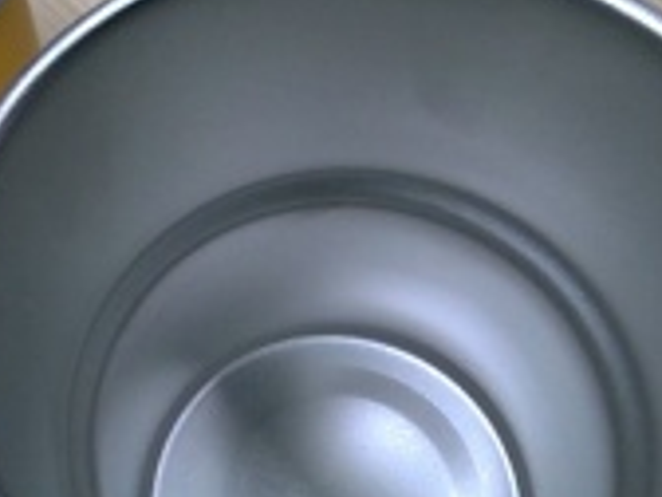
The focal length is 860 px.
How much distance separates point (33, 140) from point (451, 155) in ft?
0.150

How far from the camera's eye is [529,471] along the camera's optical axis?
4.10 inches

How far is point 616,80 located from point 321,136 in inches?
1.23

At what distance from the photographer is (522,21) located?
79mm

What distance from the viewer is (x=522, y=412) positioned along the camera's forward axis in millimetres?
106

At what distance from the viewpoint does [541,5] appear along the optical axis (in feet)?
0.254

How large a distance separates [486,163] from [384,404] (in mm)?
40

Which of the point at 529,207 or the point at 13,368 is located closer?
the point at 13,368

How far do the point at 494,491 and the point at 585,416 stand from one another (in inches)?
0.76

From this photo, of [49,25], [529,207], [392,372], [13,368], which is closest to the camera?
[13,368]

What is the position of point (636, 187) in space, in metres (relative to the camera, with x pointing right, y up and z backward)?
(0.028, 0.006, -0.082)

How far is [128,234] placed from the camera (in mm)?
88

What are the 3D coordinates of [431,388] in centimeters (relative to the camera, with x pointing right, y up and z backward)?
(1.3, -1.9, -11.7)

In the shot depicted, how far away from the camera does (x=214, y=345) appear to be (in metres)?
0.113

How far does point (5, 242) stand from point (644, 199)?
0.057 m

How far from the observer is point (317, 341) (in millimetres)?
119

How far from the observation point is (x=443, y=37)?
0.274 ft

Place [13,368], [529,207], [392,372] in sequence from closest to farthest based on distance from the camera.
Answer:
[13,368] → [529,207] → [392,372]

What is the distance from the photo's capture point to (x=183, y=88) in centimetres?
8.2

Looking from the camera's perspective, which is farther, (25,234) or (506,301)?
(506,301)

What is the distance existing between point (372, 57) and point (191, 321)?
0.131 ft

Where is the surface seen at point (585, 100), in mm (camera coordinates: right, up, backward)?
(24, 14, -82)

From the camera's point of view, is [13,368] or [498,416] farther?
[498,416]
